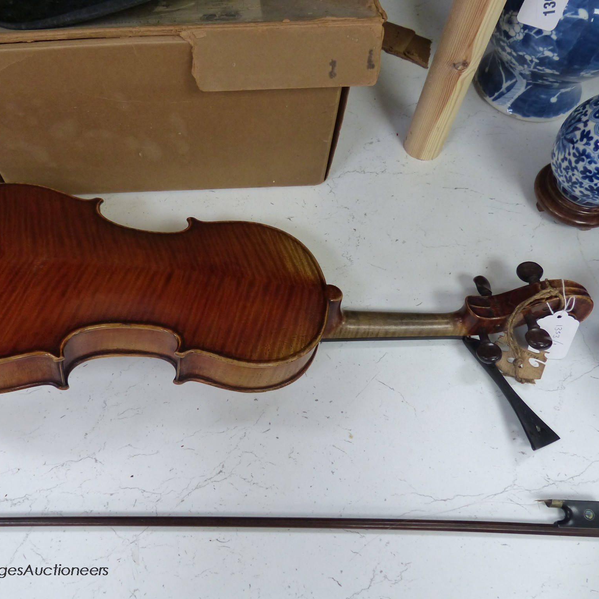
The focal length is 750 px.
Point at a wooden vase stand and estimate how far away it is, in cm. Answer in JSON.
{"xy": [567, 206], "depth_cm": 69.0}
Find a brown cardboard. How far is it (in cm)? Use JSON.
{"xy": [135, 119], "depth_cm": 64.1}
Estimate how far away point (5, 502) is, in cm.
58.4
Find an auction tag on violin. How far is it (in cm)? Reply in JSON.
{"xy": [559, 333], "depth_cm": 60.7}
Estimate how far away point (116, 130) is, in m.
0.65
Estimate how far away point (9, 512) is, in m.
0.58
